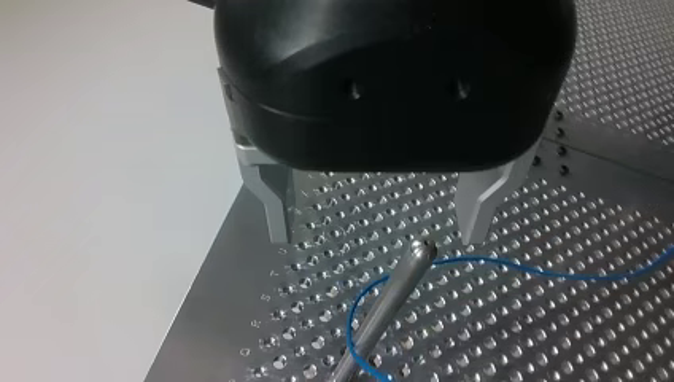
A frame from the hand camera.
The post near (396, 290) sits 8.2 inches from the camera.
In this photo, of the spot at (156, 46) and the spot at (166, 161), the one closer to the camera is the spot at (166, 161).
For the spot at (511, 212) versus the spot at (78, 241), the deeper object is the spot at (511, 212).
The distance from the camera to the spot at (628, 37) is 28.4 inches.
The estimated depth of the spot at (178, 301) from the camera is 12.6 inches.
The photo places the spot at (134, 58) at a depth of 19.1 inches.
